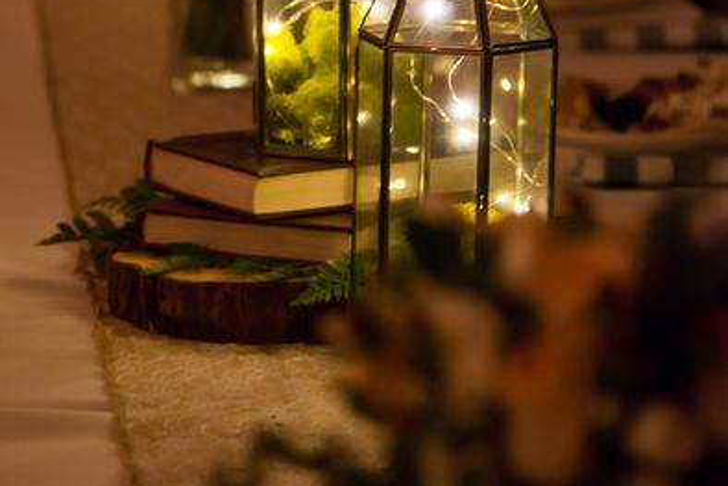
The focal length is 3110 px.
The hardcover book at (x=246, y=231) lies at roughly 1.90 m from the camera.
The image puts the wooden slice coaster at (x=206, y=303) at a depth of 1.88 m.
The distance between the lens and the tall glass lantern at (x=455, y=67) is 1.82 m.
